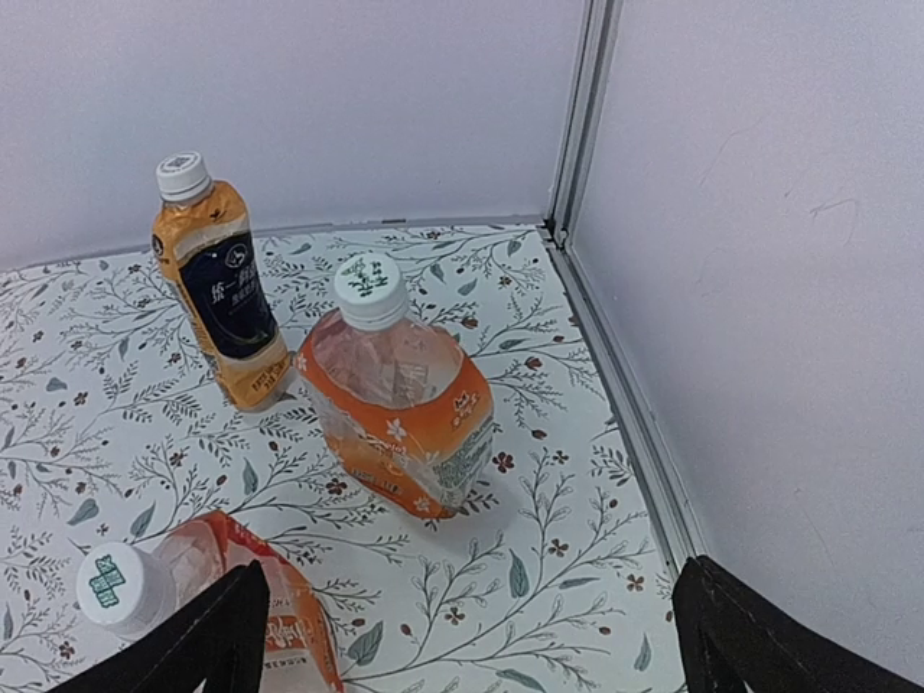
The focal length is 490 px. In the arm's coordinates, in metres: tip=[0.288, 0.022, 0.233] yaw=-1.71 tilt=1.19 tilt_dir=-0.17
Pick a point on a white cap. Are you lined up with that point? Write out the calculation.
White cap: pixel (370, 292)
Where the gripper would land if it went straight down: (449, 676)
Gap right in the image ≈ -0.036 m
Gap up in the image ≈ 0.124 m
Image right, in the arm's axes = (cos(yaw), sin(yaw)) = (cos(-1.71), sin(-1.71)) = (-0.139, -0.990)
Image up, in the arm's axes = (-sin(yaw), cos(yaw)) = (0.990, -0.139)
Move = gap right × image right + gap up × image up = -0.036 × (-0.139, -0.990) + 0.124 × (0.990, -0.139) = (0.128, 0.018) m
Target = tip + move = (0.288, 0.022) + (0.128, 0.018) = (0.416, 0.040) m
Length of the move = √(0.128² + 0.018²) = 0.129 m
Lined up (within 0.02 m)? 0.129 ≥ 0.02, so no
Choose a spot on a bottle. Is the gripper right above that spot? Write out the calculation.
Bottle: pixel (204, 244)
Where the gripper would land if it went straight down: (449, 676)
Gap right in the image ≈ -0.151 m
Gap up in the image ≈ 0.200 m
Image right, in the arm's axes = (cos(yaw), sin(yaw)) = (cos(-1.71), sin(-1.71)) = (-0.139, -0.990)
Image up, in the arm's axes = (-sin(yaw), cos(yaw)) = (0.990, -0.139)
Move = gap right × image right + gap up × image up = -0.151 × (-0.139, -0.990) + 0.200 × (0.990, -0.139) = (0.219, 0.122) m
Target = tip + move = (0.288, 0.022) + (0.219, 0.122) = (0.507, 0.144) m
Length of the move = √(0.219² + 0.122²) = 0.251 m
Lined up (within 0.02 m)? 0.251 ≥ 0.02, so no
